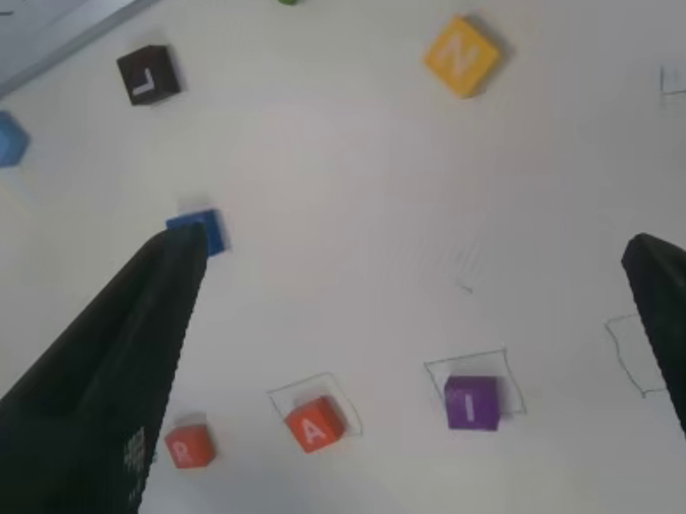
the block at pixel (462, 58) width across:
0.031 m
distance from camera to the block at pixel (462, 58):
0.282 m
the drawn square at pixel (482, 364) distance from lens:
0.347 m
